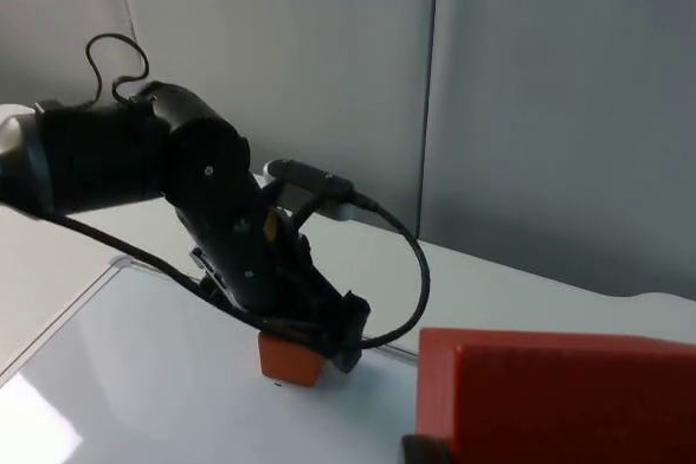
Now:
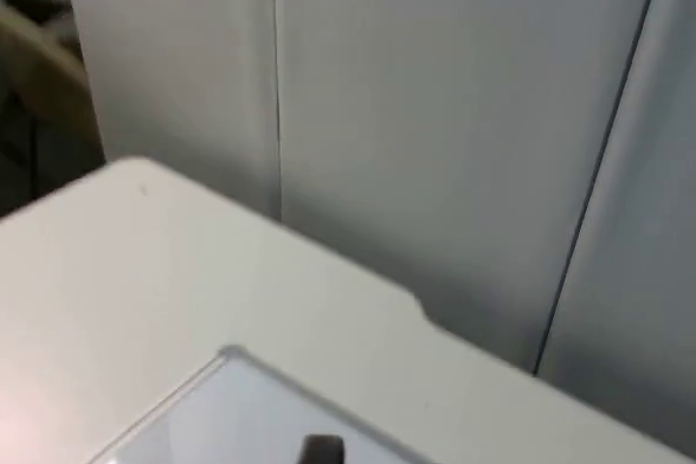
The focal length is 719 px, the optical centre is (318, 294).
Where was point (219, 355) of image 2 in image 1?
[111, 266]
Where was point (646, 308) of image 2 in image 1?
[498, 153]
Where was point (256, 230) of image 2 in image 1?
hidden
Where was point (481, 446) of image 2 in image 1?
hidden
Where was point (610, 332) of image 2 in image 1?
[472, 182]
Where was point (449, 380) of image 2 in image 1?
[333, 252]
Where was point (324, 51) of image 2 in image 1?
out of view
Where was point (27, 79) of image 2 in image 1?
out of view
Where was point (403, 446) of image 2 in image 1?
hidden
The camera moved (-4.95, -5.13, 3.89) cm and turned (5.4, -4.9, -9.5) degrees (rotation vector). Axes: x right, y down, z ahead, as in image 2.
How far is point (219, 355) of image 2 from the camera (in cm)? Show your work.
Same point in image 1: (111, 266)
Lens distortion: small
With the camera's turn undone = (111, 266) rotated by (-5.4, 4.9, 9.5) degrees = (178, 305)
Shift in y = 305 - 355 = -50 px
Pixels from centre = 305 - 294 = 11 px
Depth = (focal length * move down - pixels from centre * move ahead) / shift = (719 * (-5.13) - 11 * 3.89) / (-50) = (-3688.47 - 42.79) / (-50) = -3731.26 / (-50) = 74.6 cm
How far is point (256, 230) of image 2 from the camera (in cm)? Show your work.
Same point in image 1: hidden, so can't triangulate
Depth ~ 91.6 cm
